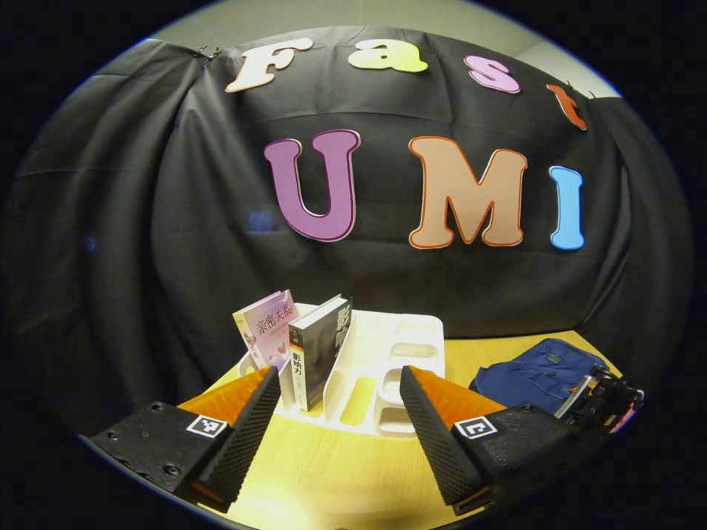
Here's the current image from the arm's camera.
How far does point (395, 170) lie from the point of view of this shot? Reply in plain English. -> In camera coordinates, point (395, 170) has a depth of 488mm.
Find the distance between point (384, 372) and the camera. Reply in plain English. -> In camera coordinates, point (384, 372) has a depth of 320mm.
Please report the distance between the lens and point (529, 340). Reply in plain English. -> The estimated depth of point (529, 340) from the camera is 573mm.
how far point (172, 196) from point (395, 170)
Reply in plain English. -> The straight-line distance between point (172, 196) and point (395, 170) is 596mm.
How far into the scene is point (172, 196), counting from the camera? Reply in plain English. -> Point (172, 196) has a depth from the camera of 488mm.
